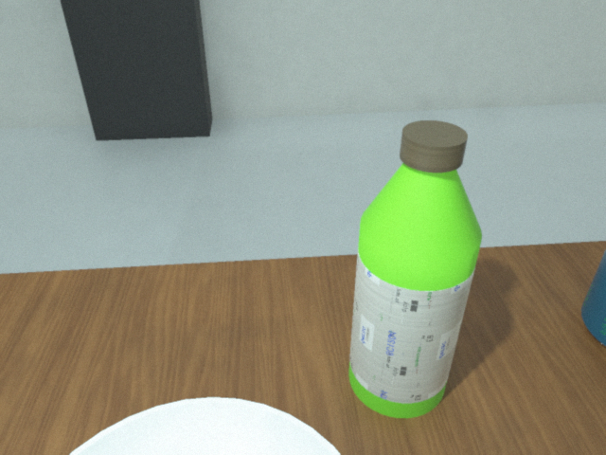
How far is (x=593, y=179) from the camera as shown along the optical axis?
7.521 ft

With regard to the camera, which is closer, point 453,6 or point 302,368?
point 302,368

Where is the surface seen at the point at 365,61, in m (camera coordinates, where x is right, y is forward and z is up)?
(0.343, 2.764, 0.906)

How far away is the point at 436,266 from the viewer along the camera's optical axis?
0.796 feet

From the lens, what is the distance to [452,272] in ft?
0.811

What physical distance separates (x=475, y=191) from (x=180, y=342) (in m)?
2.048

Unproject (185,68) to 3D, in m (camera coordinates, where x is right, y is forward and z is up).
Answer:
(-0.572, 2.461, 0.770)

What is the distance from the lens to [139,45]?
2383 mm

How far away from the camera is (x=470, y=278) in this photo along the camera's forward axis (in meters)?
0.262

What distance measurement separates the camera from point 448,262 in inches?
9.54

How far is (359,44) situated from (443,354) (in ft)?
8.695

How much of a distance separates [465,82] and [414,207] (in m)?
2.913

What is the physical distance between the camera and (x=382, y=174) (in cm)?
233.3

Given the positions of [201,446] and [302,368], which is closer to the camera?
[201,446]

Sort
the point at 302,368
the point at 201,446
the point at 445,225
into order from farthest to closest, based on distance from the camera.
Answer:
the point at 302,368, the point at 201,446, the point at 445,225

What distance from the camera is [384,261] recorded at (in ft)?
0.824

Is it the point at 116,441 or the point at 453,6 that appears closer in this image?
the point at 116,441

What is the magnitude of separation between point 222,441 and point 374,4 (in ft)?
8.796

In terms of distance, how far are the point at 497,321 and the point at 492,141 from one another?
244.6 cm

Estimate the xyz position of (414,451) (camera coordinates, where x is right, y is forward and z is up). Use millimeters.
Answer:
(64, 293, -130)

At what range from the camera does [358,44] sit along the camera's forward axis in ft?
8.884

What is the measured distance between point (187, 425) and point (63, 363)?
5.11 inches

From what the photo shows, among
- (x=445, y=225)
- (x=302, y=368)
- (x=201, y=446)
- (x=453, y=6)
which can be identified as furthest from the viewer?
(x=453, y=6)
